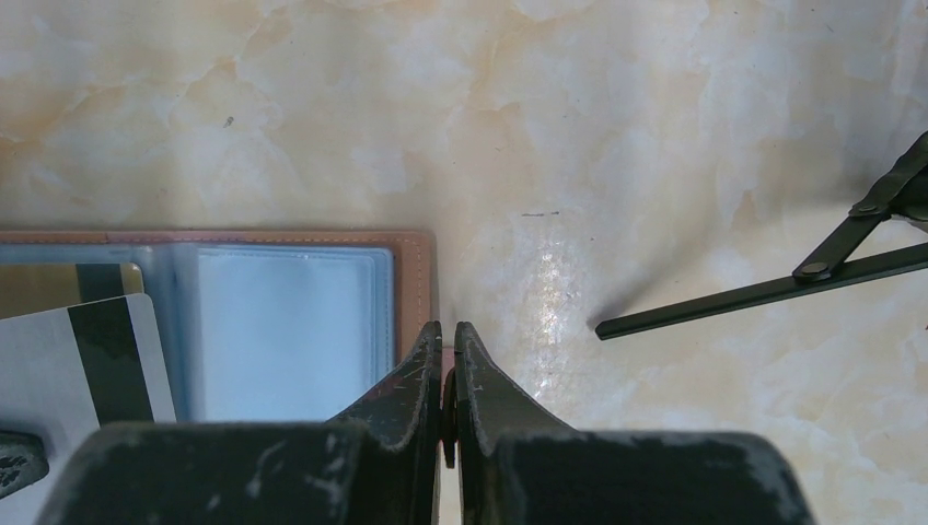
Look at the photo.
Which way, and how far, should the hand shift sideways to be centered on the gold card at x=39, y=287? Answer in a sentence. The lateral move that lines the hand up with the gold card at x=39, y=287 is 12.2 cm to the left.
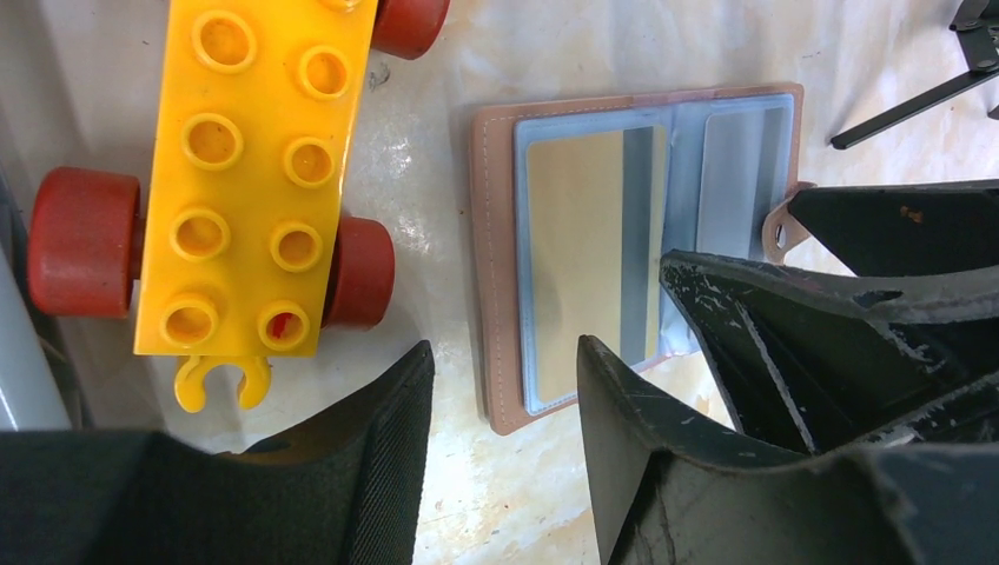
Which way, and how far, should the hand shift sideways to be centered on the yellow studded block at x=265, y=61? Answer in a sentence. The lateral move that lines the hand up with the yellow studded block at x=265, y=61 is 4.1 cm to the left.
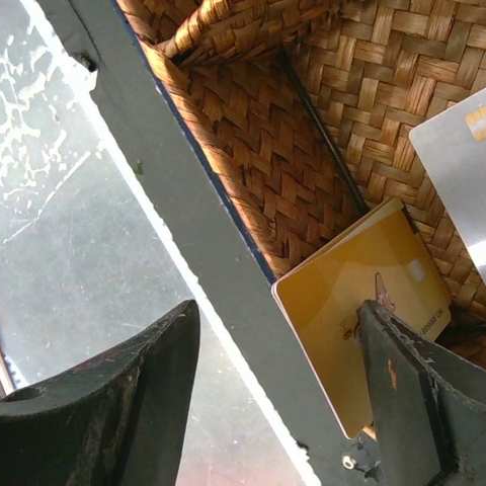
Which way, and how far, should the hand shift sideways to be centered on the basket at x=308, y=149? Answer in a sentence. The lateral move that lines the hand up with the basket at x=308, y=149 is 1.1 cm to the right.
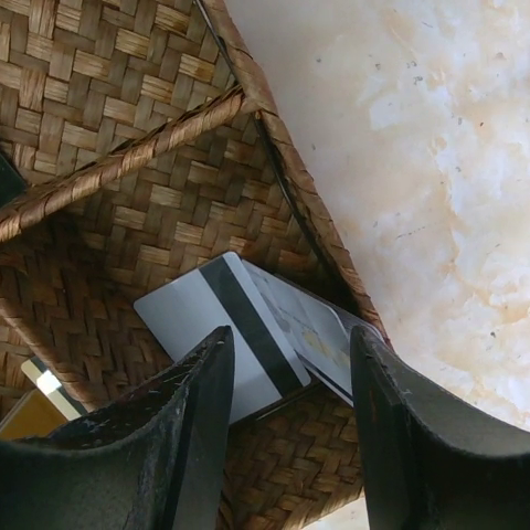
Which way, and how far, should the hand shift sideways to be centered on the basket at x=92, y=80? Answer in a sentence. The lateral move that lines the hand up with the basket at x=92, y=80 is 7.9 cm to the left.
